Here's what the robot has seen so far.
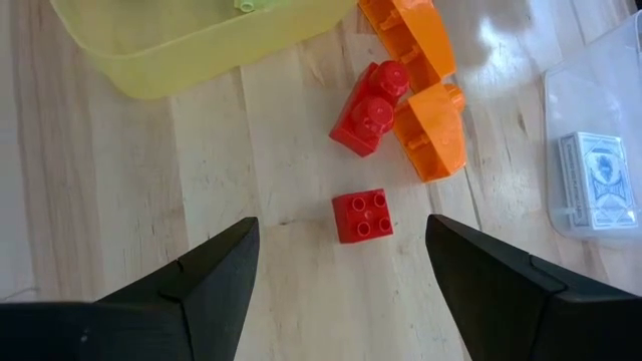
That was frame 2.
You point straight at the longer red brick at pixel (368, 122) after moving 0.8 inches right and 0.6 inches up.
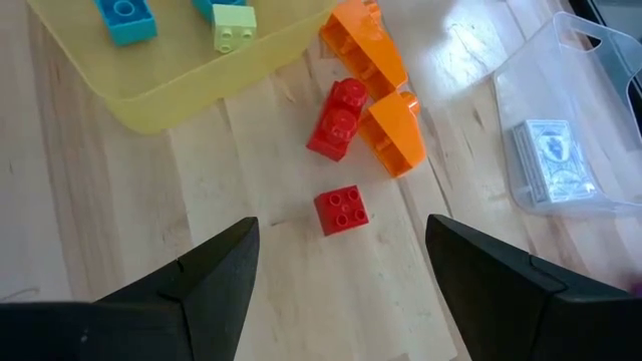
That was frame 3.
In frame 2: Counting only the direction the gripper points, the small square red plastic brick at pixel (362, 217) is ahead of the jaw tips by 3.7 inches.
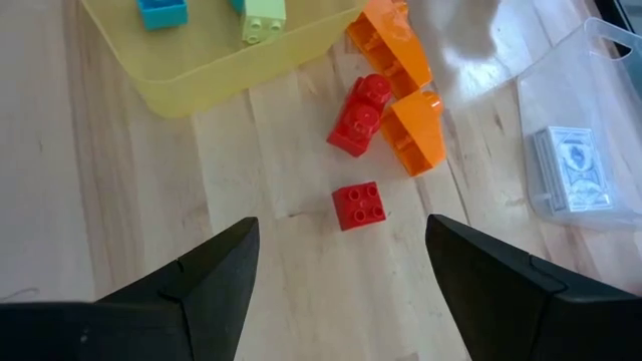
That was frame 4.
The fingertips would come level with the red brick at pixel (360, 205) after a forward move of 5.1 inches.
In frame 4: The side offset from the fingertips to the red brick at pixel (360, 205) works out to 0.8 inches right.
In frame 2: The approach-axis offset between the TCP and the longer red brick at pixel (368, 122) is 4.6 inches.
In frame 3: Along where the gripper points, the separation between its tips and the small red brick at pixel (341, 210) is 5.1 inches.
